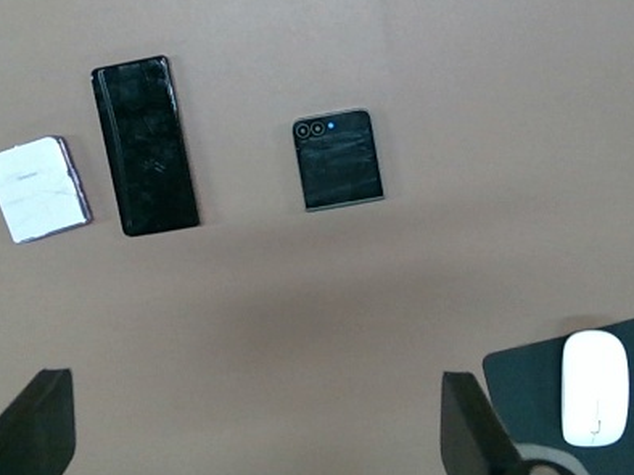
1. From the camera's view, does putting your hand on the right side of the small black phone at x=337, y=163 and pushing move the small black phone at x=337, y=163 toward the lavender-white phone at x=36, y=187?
yes
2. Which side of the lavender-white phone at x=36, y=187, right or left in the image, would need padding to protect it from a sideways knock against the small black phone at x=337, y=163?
right
